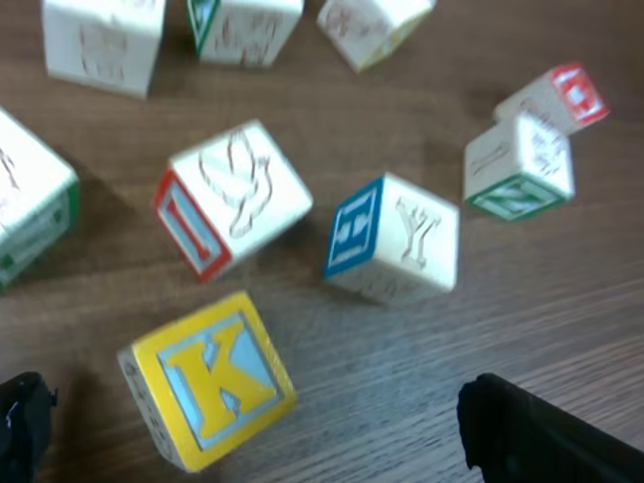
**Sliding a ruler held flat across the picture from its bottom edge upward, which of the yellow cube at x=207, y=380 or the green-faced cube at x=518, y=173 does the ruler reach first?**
The yellow cube.

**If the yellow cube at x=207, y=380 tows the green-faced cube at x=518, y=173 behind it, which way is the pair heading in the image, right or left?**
Left.

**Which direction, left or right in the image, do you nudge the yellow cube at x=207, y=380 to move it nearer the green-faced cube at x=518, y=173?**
Right.

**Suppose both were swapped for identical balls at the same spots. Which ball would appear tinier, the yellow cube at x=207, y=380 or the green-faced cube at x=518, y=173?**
The green-faced cube.

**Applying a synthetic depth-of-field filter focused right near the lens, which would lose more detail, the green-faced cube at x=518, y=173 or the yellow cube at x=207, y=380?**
The green-faced cube.

